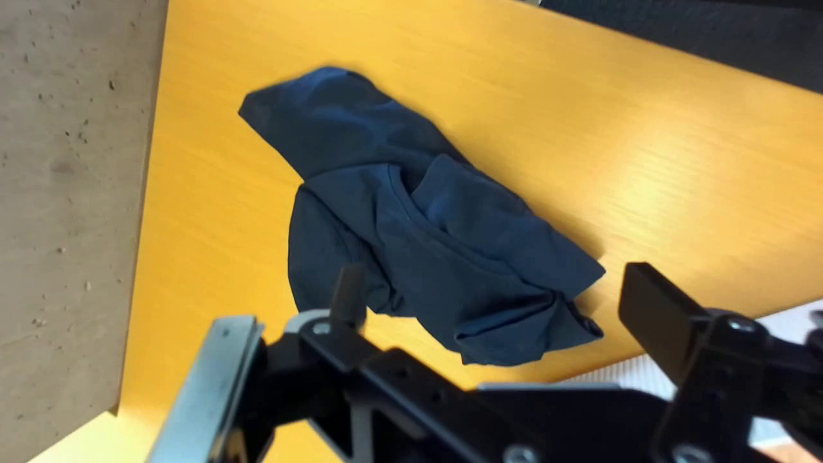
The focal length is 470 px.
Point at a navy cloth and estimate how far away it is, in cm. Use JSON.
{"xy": [418, 225], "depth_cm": 43.8}
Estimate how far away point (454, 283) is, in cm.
43.7
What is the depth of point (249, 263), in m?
0.60
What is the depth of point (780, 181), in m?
0.38
